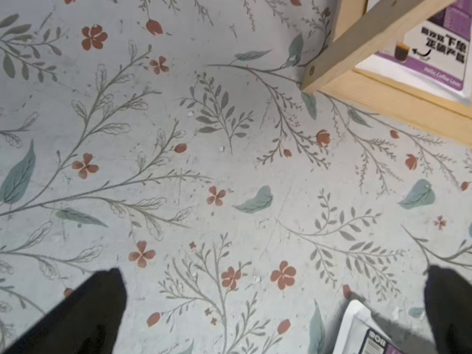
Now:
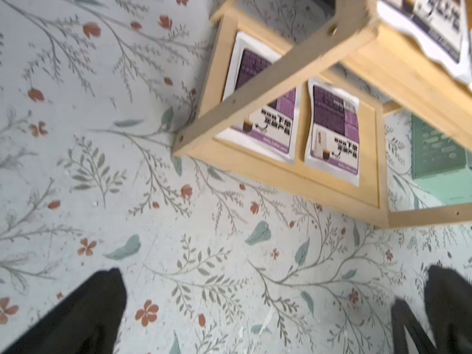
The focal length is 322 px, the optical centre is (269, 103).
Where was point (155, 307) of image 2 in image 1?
[292, 270]
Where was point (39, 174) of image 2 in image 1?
[164, 115]
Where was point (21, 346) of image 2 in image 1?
on the gripper
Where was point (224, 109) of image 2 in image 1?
[379, 22]
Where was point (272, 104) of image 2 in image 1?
[437, 19]
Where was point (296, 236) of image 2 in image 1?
[471, 202]
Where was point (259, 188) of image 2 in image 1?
[417, 136]
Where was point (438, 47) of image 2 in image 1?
out of view
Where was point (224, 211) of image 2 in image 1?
[371, 164]
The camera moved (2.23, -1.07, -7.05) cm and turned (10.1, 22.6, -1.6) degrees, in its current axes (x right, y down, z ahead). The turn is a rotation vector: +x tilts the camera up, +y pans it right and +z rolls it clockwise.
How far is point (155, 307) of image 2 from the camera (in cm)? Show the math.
Same point in image 1: (292, 270)
Lens distortion: small, but non-square pixels can throw off triangulation
Depth by eye ≈ 25.6 cm
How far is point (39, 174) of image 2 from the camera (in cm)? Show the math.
Same point in image 1: (164, 115)
Lens distortion: small
With the camera's turn undone = (164, 115) rotated by (-10.1, -22.6, 1.6) degrees = (-15, 178)
Parallax in x = -15 - 39 = -54 px
Pixels from centre = -15 - 269 = -284 px
Depth = (focal length · move right - pixels from centre · move ahead) / parallax = (322 · 2.23 - (-284) · (-7.05)) / (-54) = (718.06 - 2002.2) / (-54) = -1284.14 / (-54) = 23.8 cm
